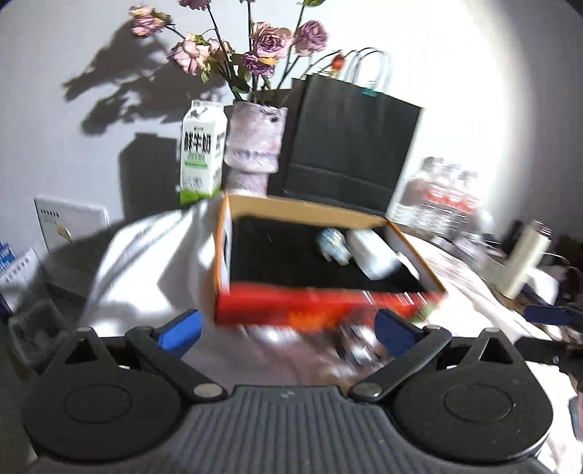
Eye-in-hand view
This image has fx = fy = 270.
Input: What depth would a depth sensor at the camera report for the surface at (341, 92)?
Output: Along the camera's viewing axis, the surface at (341, 92) is 48.5 cm out.
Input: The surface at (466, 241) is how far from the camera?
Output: The range from the camera to the surface at (466, 241) is 58.5 cm.
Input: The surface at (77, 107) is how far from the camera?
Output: The surface at (77, 107) appears at a camera distance of 56.5 cm.
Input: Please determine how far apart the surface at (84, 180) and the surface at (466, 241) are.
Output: Going straight from the surface at (84, 180) to the surface at (466, 241) covers 115.3 cm.
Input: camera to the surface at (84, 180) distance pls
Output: The surface at (84, 180) appears at a camera distance of 69.9 cm.
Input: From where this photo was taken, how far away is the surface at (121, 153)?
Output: The distance between the lens and the surface at (121, 153) is 65.8 cm.
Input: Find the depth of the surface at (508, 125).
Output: The range from the camera to the surface at (508, 125) is 53.9 cm.
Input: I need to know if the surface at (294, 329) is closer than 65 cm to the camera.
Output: yes
